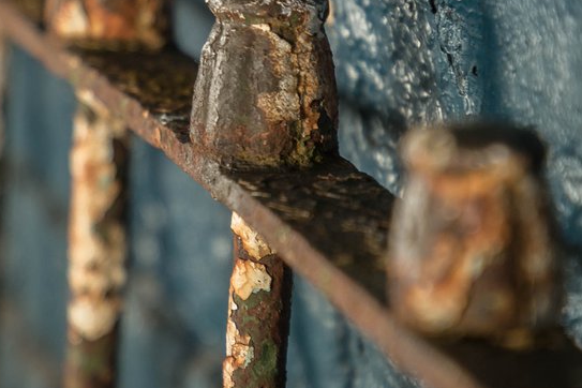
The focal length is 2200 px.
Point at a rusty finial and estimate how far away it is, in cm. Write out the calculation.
Location: (473, 233)
Endpoints: (468, 123), (477, 333)
Size in the image = √((477 - 468)² + (333 - 123)²) = 210 px
Real size ≈ 4.9 cm
Depth = focal length × real size / size in the image = 2200 × 4.9 / 210 = 51.3 cm
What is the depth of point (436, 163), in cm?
50.9
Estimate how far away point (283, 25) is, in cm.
59.1
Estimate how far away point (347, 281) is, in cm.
54.1
